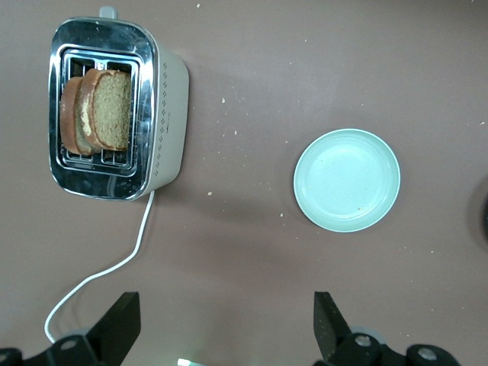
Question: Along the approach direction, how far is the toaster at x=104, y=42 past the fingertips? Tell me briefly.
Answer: Estimated 244 millimetres.

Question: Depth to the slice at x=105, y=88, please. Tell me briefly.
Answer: Roughly 376 millimetres.

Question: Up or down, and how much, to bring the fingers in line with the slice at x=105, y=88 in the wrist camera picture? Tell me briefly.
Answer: Approximately 169 millimetres up.

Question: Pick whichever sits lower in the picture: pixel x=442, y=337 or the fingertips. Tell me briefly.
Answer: Pixel x=442, y=337 is lower in the picture.

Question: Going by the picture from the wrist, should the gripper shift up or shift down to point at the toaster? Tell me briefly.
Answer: Up from the camera's view.

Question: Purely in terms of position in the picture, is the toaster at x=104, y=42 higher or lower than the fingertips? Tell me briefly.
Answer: The toaster at x=104, y=42 is higher in the picture.

